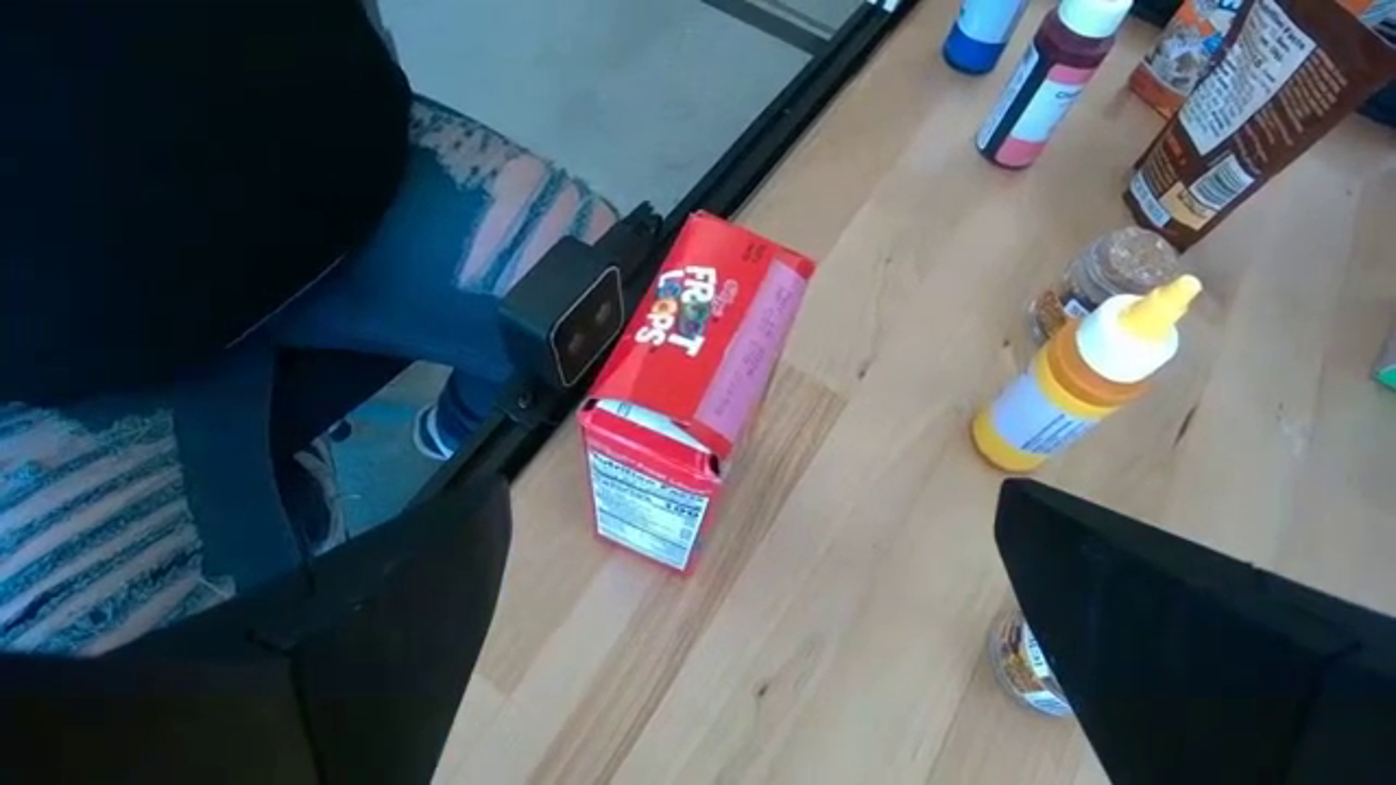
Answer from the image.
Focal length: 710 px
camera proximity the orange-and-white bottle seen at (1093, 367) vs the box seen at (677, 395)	The box
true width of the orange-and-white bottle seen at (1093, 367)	3.2 cm
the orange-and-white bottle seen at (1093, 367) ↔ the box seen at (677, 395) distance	15.5 cm
